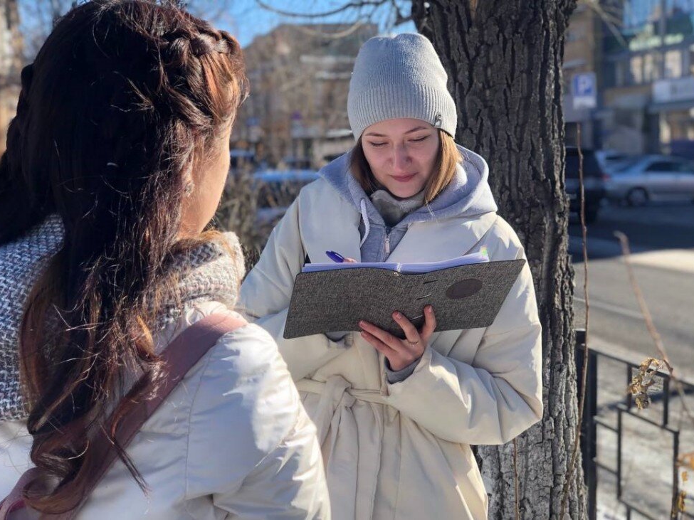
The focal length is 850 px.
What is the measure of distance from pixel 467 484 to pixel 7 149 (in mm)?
1368

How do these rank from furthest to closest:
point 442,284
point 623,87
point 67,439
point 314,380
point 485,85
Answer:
point 623,87 > point 485,85 > point 314,380 > point 442,284 > point 67,439

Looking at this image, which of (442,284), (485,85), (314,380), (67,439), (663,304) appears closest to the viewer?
(67,439)

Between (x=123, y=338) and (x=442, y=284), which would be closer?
(x=123, y=338)

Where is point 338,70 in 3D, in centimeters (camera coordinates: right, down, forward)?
(-14, -315, 1404)

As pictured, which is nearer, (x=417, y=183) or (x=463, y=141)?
(x=417, y=183)

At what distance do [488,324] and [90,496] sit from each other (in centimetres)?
113

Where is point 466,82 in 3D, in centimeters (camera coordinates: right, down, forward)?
(40, -60, 285)

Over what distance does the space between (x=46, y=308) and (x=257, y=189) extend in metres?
6.75

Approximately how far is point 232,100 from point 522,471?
75.1 inches

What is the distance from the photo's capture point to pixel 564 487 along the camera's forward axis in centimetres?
251

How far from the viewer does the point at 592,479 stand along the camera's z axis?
11.6ft

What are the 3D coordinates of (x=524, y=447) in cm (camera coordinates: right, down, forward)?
(58, 61, 277)

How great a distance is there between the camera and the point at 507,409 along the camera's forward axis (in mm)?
2113

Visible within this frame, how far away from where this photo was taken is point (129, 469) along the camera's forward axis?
113 cm

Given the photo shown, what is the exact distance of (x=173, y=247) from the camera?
1.22m

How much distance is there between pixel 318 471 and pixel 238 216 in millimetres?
6194

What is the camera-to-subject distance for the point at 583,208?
95.2 inches

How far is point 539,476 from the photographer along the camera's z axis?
2.77 metres

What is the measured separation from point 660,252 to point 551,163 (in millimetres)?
13452

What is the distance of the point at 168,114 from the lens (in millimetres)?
1187

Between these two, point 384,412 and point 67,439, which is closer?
point 67,439

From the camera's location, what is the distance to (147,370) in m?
1.13
